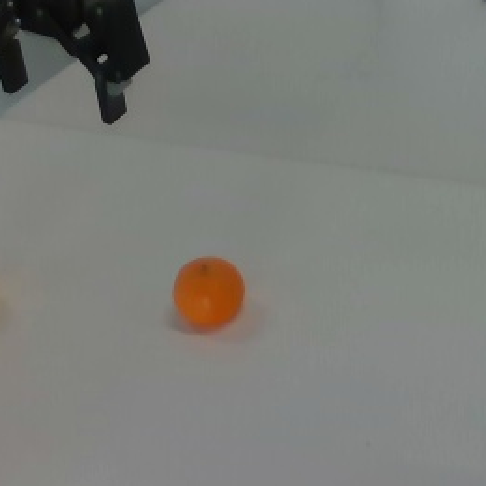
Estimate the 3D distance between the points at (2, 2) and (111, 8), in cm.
8.7
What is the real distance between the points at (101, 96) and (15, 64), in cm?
9.1
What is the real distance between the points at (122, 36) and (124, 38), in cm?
0.2
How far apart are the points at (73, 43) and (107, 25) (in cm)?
3.5
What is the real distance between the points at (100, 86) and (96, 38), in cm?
3.4
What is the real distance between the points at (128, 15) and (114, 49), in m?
0.025
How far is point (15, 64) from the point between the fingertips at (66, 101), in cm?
4.9
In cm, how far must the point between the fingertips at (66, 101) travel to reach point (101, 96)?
5.4
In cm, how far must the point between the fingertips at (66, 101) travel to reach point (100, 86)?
5.8
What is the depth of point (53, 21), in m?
0.777
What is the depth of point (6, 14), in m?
0.794
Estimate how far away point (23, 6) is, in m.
0.793
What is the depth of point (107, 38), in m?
0.771
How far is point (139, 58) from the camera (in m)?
0.795
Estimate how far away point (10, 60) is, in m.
0.849
